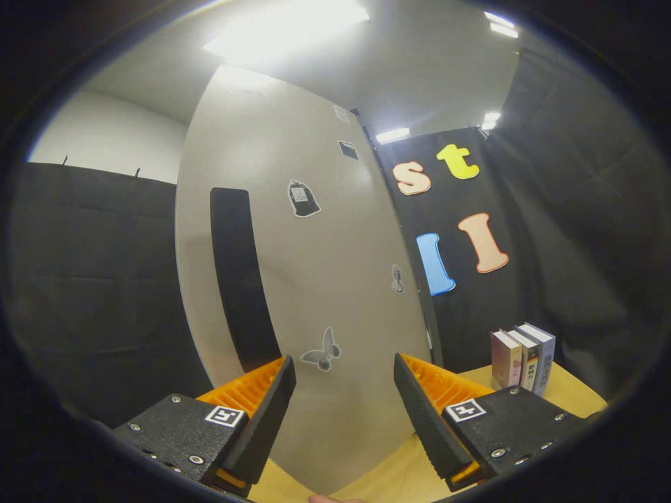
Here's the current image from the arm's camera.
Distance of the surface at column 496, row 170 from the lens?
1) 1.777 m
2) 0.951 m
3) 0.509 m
2

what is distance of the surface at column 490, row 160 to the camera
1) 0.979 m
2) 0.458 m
1

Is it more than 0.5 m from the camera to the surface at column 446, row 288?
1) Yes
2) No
1

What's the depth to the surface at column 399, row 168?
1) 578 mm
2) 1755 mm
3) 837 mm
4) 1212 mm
4

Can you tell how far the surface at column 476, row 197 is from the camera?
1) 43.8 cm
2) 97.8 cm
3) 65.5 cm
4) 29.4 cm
2

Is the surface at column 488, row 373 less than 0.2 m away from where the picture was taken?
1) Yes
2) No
2

